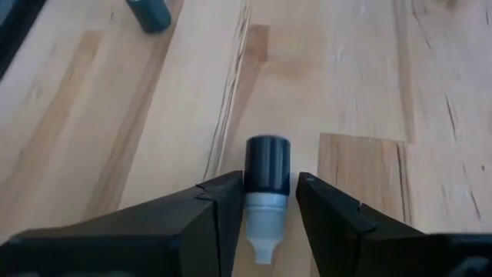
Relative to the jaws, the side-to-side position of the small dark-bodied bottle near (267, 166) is 0.4cm to the left.
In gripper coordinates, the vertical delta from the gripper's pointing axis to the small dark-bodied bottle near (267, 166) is 1.3cm up.
